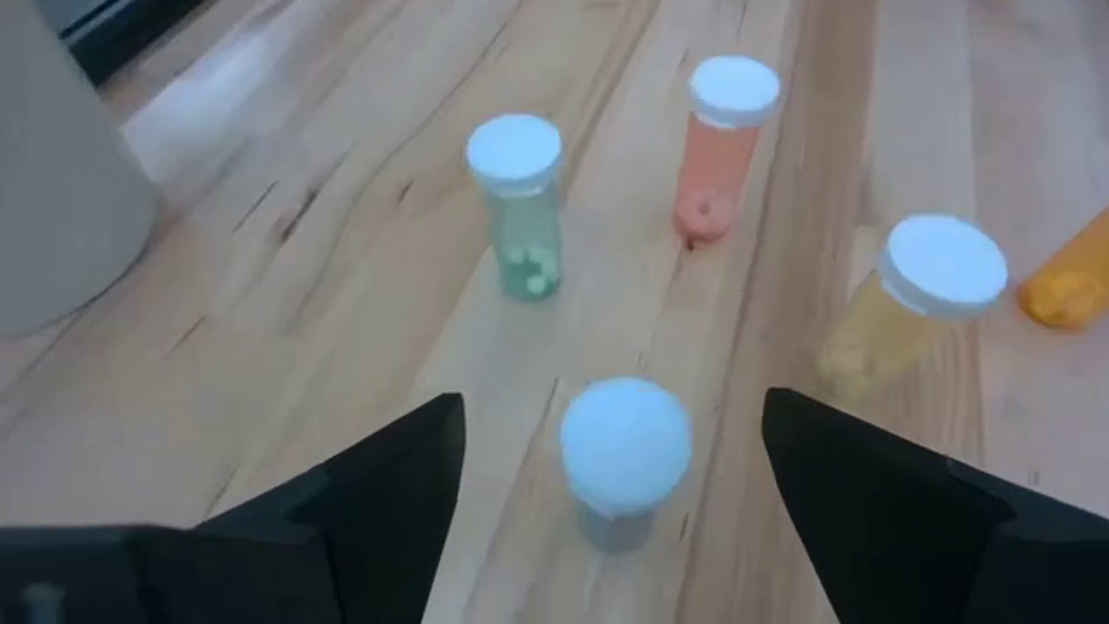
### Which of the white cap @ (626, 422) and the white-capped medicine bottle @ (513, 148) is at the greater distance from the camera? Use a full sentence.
Of the white cap @ (626, 422) and the white-capped medicine bottle @ (513, 148), the one farther from the camera is the white-capped medicine bottle.

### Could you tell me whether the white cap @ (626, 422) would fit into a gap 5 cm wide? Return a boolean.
True

